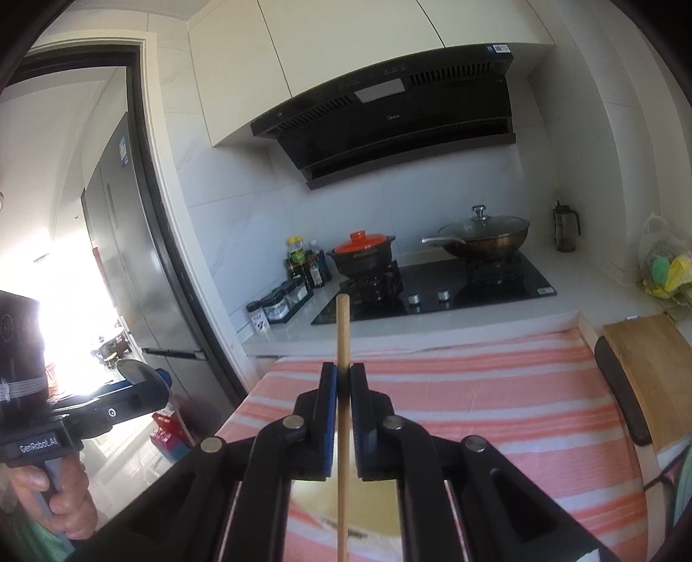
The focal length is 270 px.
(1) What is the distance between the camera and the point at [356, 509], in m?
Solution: 0.307
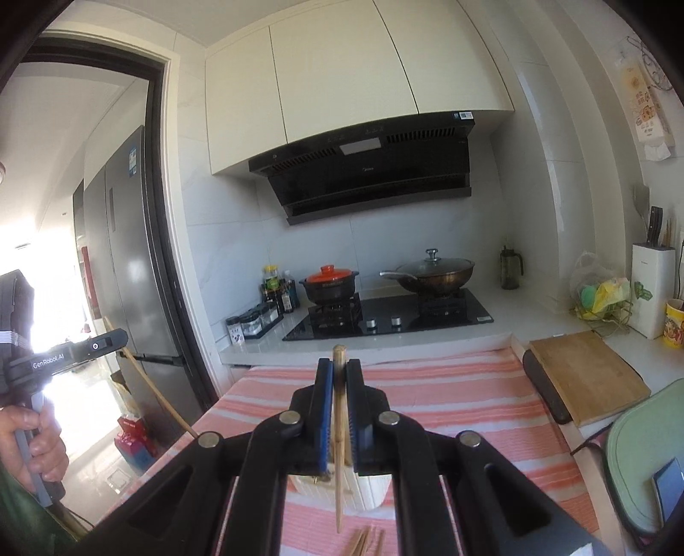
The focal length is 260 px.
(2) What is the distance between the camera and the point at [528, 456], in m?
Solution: 0.303
